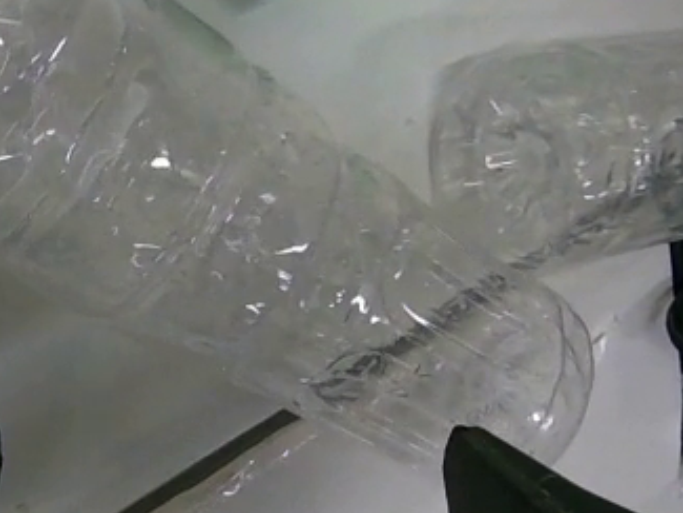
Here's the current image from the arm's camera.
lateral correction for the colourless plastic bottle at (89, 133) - 3.1 cm to the left
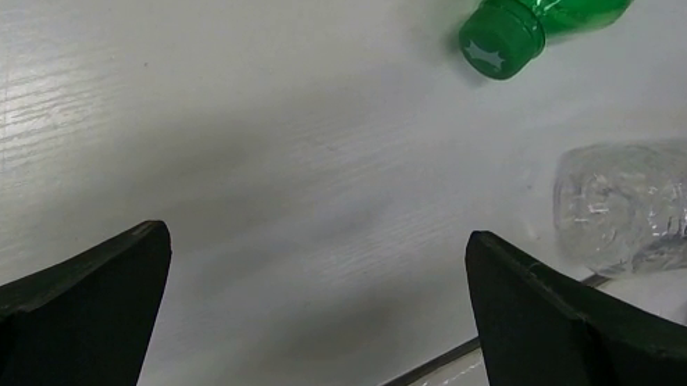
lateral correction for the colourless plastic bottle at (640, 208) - 17.4 cm to the right
